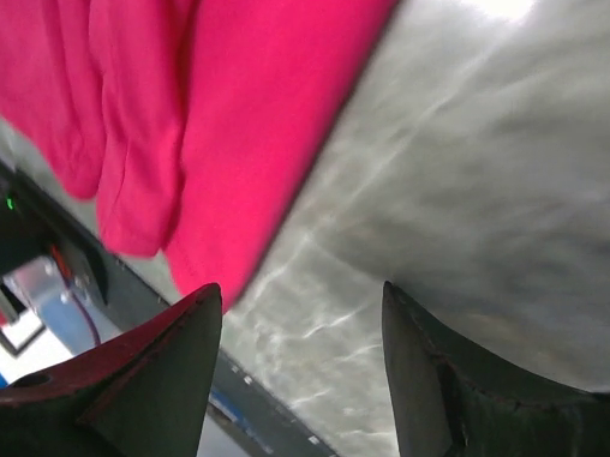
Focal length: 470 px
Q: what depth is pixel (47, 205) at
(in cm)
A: 39.1 cm
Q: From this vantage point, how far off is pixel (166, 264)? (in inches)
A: 10.9 in
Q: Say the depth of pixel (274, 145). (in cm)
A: 14.3 cm
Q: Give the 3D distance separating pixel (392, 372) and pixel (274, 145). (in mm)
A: 73 mm
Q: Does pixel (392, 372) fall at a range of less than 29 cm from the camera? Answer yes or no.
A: Yes
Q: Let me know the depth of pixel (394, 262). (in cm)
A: 14.0 cm
